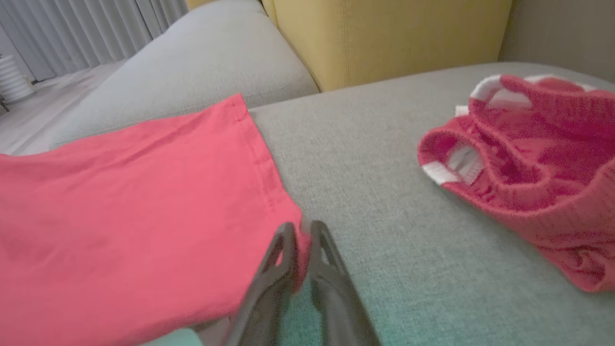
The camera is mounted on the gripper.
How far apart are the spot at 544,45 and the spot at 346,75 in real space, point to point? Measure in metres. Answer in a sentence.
The distance from the spot at 544,45 to the spot at 346,75 is 0.300m.
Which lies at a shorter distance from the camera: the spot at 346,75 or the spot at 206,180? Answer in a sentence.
Comparing the spot at 346,75 with the spot at 206,180, the nearer to the camera is the spot at 206,180.
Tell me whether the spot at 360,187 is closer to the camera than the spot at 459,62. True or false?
True
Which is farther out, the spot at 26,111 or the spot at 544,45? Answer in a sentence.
When the spot at 26,111 and the spot at 544,45 are compared by camera distance, the farther is the spot at 26,111.
